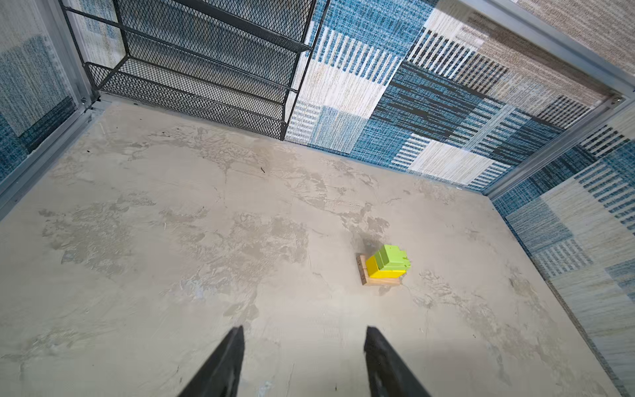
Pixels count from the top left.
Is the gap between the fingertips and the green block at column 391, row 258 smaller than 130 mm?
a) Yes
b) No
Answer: b
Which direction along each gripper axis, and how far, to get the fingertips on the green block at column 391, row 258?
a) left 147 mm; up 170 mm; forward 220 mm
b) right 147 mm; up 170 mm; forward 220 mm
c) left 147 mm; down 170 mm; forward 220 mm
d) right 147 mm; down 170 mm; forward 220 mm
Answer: d
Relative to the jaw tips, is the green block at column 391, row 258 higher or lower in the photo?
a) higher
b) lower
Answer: a
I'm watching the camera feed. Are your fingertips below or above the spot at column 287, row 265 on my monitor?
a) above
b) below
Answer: b
